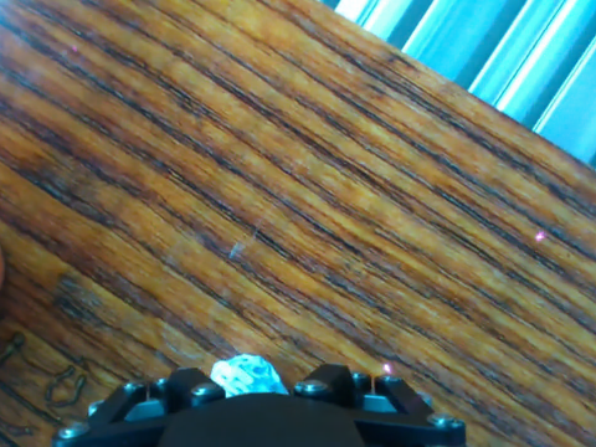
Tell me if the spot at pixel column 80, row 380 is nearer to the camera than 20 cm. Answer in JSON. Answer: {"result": false}
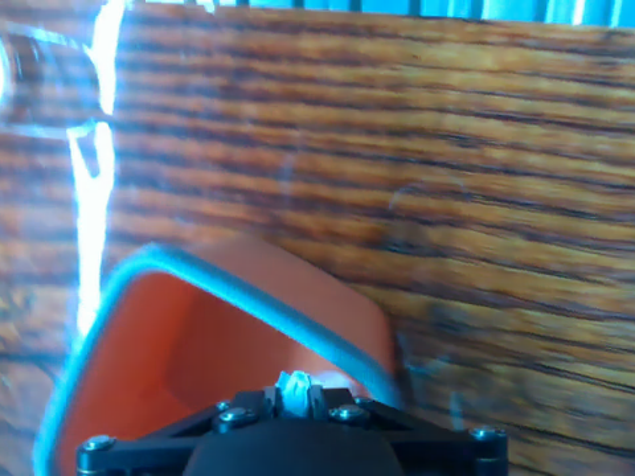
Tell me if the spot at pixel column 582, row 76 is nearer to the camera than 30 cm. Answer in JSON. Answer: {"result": false}
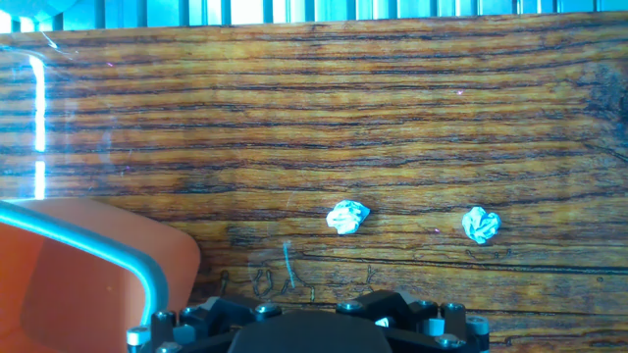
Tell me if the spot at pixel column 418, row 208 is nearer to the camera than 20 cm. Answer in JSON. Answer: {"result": false}
